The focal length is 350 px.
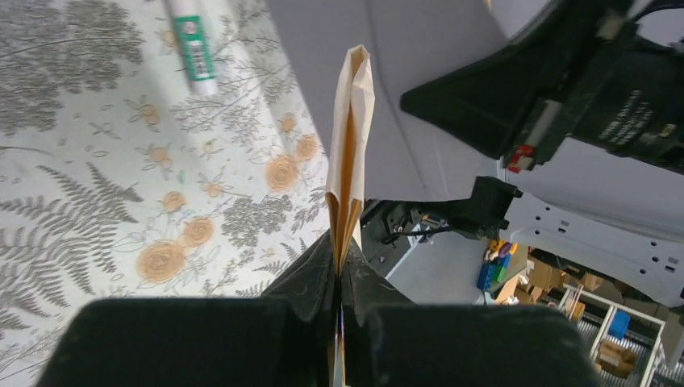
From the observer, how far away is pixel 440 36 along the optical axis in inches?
8.67

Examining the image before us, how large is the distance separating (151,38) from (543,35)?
271 mm

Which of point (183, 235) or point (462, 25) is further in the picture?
point (183, 235)

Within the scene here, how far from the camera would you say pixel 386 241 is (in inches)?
21.33

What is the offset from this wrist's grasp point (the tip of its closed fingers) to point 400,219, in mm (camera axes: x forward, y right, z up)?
(399, 92, -17)

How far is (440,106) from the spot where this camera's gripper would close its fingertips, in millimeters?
136

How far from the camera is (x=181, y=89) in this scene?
0.290m

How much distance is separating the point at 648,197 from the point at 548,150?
65.6 cm

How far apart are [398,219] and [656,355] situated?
414.6 centimetres

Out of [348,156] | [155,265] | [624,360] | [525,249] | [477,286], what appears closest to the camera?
[348,156]

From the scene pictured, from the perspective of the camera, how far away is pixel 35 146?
0.236 meters

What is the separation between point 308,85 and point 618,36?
0.203 meters

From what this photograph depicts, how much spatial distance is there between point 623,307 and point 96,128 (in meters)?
4.724

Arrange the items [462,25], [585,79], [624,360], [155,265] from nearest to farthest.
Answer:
[585,79] → [462,25] → [155,265] → [624,360]

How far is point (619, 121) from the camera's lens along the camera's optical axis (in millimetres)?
182

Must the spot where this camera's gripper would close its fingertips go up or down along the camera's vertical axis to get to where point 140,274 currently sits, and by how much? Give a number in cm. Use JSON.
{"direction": "down", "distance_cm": 5.0}

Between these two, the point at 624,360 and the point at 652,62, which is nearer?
the point at 652,62

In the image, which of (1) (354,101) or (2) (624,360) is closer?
(1) (354,101)

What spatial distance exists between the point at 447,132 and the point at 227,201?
221 mm

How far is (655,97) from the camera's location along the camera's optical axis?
6.80 inches

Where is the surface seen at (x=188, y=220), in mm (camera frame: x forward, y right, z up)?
(323, -145, -22)

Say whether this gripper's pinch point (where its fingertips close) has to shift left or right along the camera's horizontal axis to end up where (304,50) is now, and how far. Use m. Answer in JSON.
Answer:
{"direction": "left", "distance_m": 0.028}

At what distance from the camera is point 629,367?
3207mm

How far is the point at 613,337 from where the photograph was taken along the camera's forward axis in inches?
135.29

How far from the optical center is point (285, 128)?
370mm

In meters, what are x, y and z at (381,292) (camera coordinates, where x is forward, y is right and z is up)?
(0.084, 0.009, -0.023)

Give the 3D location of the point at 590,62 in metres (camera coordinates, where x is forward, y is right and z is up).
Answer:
(0.167, 0.120, 0.066)
